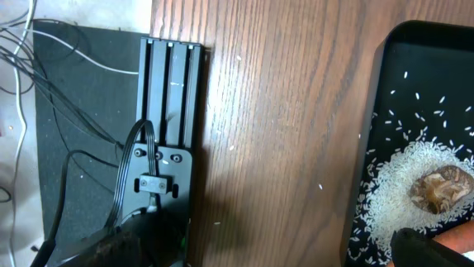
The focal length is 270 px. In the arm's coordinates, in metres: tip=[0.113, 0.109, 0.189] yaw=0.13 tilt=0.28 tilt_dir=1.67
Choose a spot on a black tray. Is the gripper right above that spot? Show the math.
Black tray: pixel (465, 63)
Where the gripper would land: (264, 148)
Offset right in the picture ~ 0.204 m
Offset up in the picture ~ 0.089 m
Picture right, in the arm's axes = (cos(yaw), sin(yaw)) = (cos(0.13), sin(0.13)) = (0.992, 0.130)
Picture up, in the arm's axes = (-sin(yaw), cos(yaw)) = (-0.130, 0.992)
Move = offset right * picture right + offset up * picture up = 0.204 * (0.992, 0.130) + 0.089 * (-0.130, 0.992) = (0.191, 0.115) m
New position = tip + move = (0.113, 0.109) + (0.191, 0.115) = (0.304, 0.224) m
Length of the move = sqrt(0.191**2 + 0.115**2) = 0.223 m
Lined up (within 0.02 m)? 0.223 >= 0.02, so no
